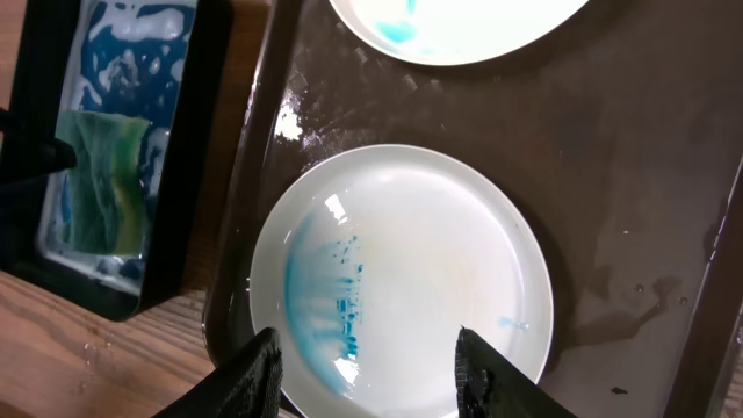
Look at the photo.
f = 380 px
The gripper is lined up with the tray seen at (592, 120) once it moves 125 millimeters to the right and 29 millimeters up.
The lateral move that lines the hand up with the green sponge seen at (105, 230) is 206 millimeters to the left.
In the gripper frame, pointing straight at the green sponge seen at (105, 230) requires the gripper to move down.
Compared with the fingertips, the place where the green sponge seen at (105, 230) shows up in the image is higher.
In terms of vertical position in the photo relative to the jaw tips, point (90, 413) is further down.
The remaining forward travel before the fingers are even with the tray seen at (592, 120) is 139 millimeters.
